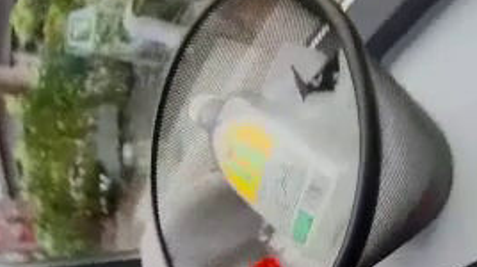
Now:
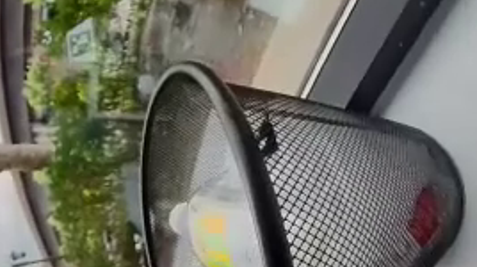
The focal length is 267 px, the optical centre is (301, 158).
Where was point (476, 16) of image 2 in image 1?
[471, 13]
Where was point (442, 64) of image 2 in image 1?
[433, 49]
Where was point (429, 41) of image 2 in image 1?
[427, 27]
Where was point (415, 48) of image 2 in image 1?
[413, 31]
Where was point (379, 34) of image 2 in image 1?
[384, 11]
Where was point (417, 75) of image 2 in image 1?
[410, 54]
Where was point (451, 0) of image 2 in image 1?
out of view
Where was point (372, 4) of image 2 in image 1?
out of view
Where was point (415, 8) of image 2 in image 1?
out of view
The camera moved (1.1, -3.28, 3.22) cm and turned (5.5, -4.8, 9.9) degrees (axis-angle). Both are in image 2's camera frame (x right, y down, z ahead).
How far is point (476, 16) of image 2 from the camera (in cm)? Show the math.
Match in image 1: (471, 13)
Lens distortion: too large to triangulate
Depth by eye ~ 24.1 cm
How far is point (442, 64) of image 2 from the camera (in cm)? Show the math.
Match in image 1: (433, 49)
Lens distortion: too large to triangulate
Depth by eye ~ 27.6 cm
